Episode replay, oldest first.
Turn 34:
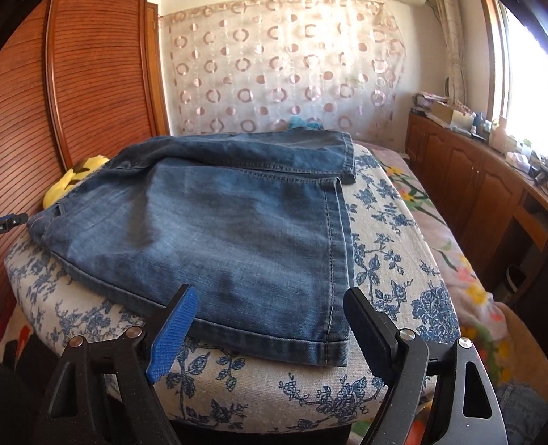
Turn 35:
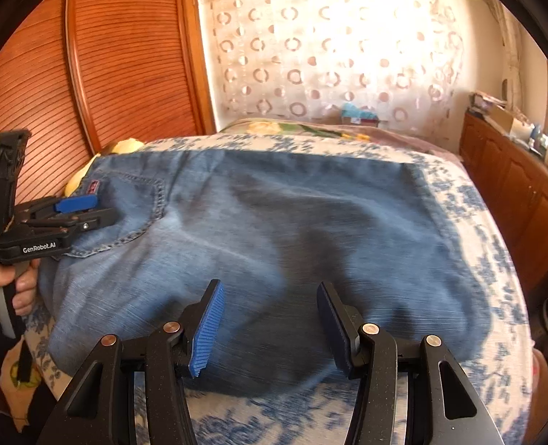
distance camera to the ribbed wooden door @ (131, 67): 66 centimetres.
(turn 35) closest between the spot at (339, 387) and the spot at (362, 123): The spot at (339, 387).
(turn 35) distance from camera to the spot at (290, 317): 12 centimetres.
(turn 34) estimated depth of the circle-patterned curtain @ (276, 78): 173 centimetres.
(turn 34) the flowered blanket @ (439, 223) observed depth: 64 centimetres.
